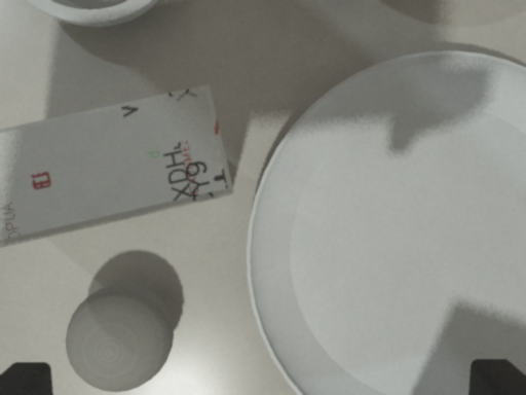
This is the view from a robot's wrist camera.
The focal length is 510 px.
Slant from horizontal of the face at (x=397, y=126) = 0°
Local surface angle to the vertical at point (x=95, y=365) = 68°
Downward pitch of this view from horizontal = 86°
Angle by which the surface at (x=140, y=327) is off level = 38°
